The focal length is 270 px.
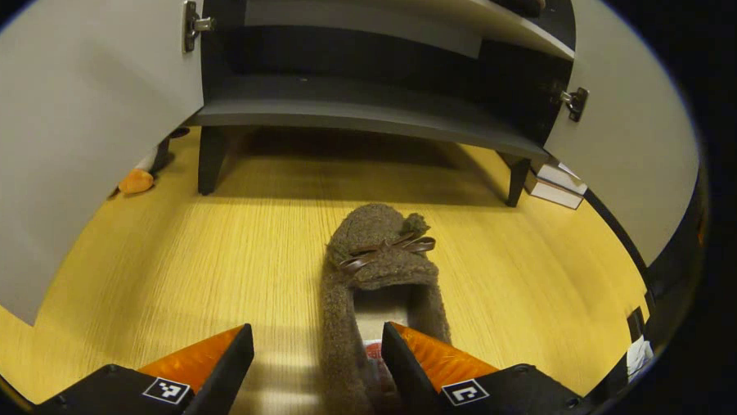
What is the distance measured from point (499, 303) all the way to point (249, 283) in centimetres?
27.1

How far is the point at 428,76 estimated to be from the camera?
1.722 feet

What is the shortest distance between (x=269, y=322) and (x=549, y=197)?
1.971 ft

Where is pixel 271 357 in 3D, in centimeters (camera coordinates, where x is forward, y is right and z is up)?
(16.6, -7.3, -13.6)

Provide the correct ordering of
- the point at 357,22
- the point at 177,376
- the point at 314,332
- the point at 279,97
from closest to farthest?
the point at 177,376
the point at 314,332
the point at 279,97
the point at 357,22

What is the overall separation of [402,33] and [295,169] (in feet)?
1.321

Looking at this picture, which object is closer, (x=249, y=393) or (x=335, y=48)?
(x=249, y=393)

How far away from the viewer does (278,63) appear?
0.449m

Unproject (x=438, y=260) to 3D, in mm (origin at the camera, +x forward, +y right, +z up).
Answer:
(293, 83, -69)

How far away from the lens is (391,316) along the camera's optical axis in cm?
20.8

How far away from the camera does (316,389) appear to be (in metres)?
0.154

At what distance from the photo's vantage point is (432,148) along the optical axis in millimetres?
553

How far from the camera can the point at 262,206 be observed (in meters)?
0.304

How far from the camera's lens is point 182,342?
147mm

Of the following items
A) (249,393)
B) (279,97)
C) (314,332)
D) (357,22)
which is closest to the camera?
(249,393)

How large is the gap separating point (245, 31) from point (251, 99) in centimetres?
28.5

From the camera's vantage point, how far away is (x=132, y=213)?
236mm

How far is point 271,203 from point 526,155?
1.184 ft

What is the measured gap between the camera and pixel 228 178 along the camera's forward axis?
1.100 feet

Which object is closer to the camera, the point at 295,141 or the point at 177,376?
the point at 177,376

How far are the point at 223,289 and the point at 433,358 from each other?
0.192 meters

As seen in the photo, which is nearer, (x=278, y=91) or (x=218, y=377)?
(x=218, y=377)

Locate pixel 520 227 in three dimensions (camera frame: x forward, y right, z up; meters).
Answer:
(0.389, 0.260, -0.034)
